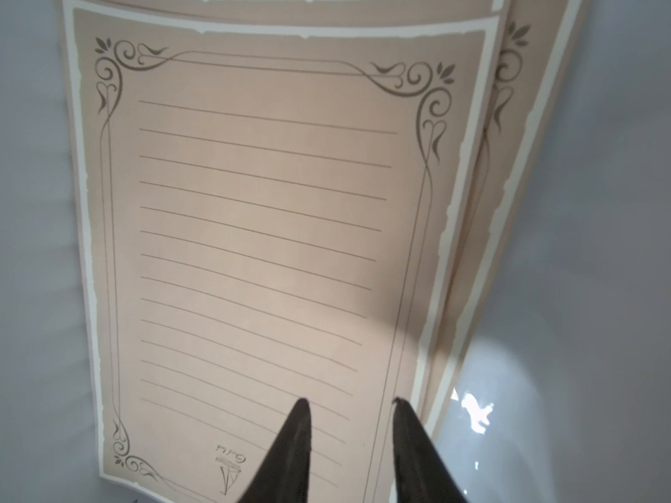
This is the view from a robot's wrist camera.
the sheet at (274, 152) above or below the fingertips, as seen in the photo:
above
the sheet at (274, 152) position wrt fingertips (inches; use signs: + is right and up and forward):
(-1.4, 2.5, 2.7)
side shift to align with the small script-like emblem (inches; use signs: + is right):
-2.7
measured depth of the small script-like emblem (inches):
6.5
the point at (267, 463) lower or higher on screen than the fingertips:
lower
